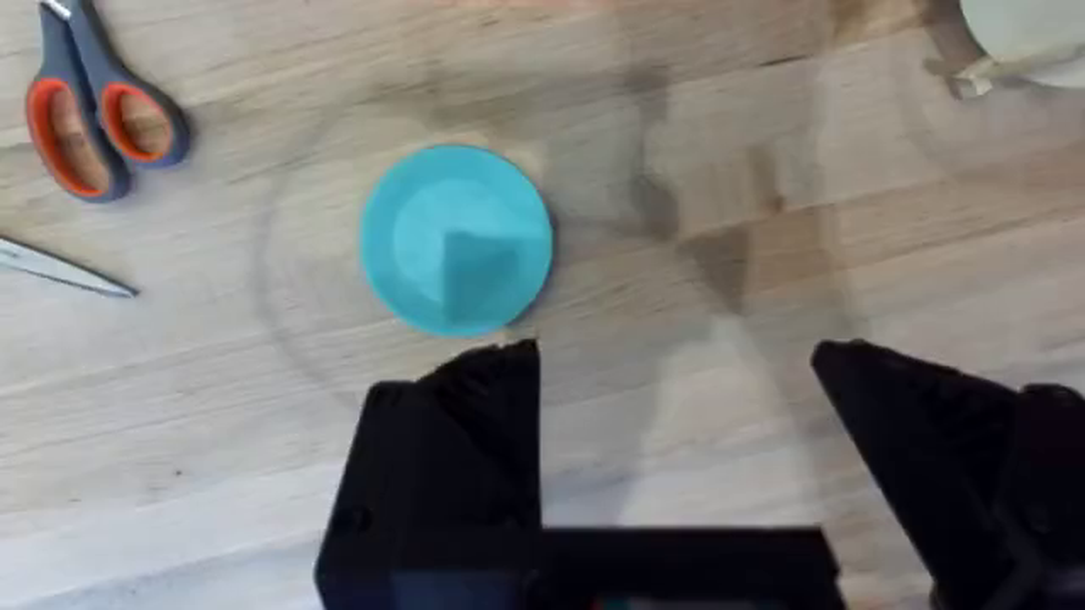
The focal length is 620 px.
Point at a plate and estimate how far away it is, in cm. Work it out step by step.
Location: (456, 238)
Edges: (360, 241), (551, 241)
Apparent span = 551 - 360 = 191 px
True span ~ 11.4 cm
Depth = focal length * true span / apparent span = 620 * 11.4 / 191 = 37.0 cm
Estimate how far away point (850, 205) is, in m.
0.39
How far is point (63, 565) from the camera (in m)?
0.40
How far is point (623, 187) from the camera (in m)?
0.38
